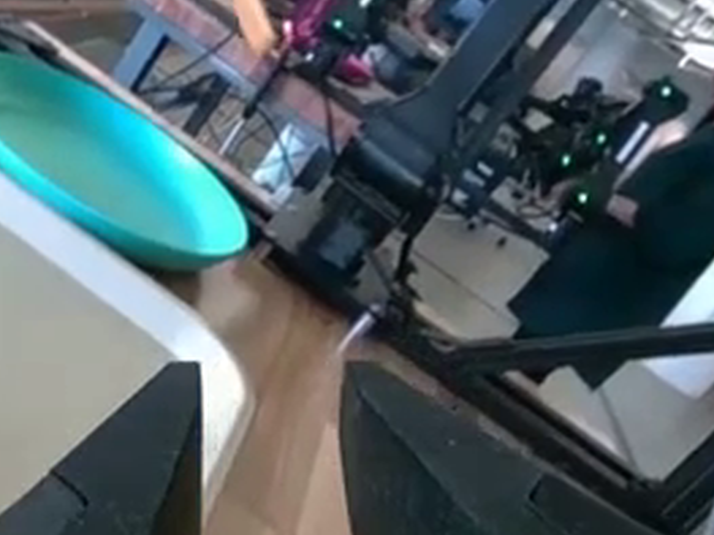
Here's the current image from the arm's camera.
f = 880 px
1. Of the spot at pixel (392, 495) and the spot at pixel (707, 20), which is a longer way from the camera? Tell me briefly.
Looks like the spot at pixel (707, 20).
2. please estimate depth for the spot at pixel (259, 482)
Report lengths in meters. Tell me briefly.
The depth is 0.470 m.
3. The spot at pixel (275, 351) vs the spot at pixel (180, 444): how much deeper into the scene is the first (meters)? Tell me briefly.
The spot at pixel (275, 351) sits 0.542 m further back.
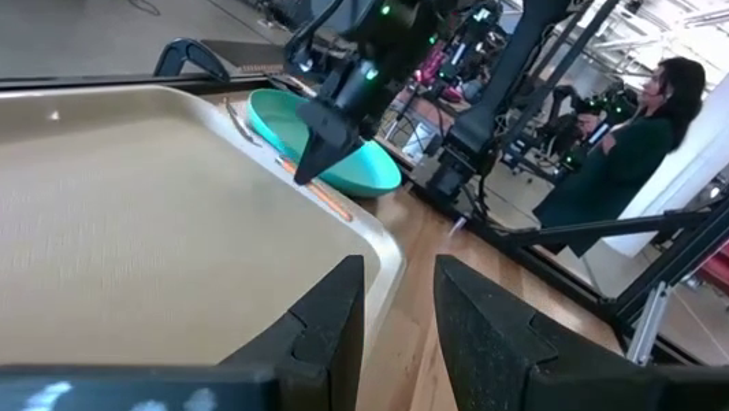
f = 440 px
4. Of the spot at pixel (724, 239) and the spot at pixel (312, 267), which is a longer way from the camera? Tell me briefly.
Looks like the spot at pixel (724, 239).
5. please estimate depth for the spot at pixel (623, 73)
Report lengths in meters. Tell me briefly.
The depth is 4.562 m.
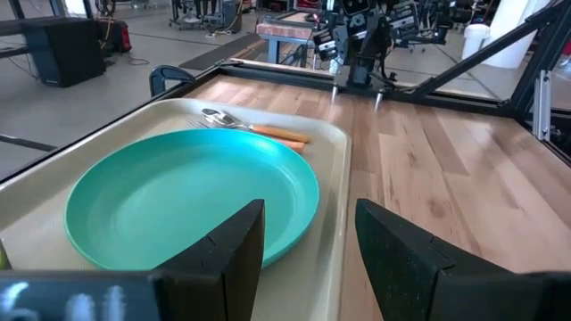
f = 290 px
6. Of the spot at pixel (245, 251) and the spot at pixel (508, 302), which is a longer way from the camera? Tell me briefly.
Looks like the spot at pixel (245, 251).
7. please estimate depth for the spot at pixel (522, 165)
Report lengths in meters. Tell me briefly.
The depth is 0.478 m.
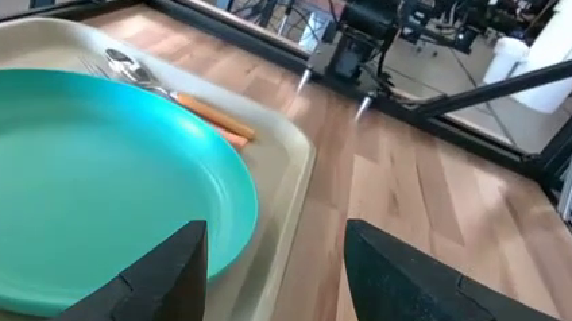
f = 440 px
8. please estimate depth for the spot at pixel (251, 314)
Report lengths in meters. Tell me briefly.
The depth is 0.262 m.
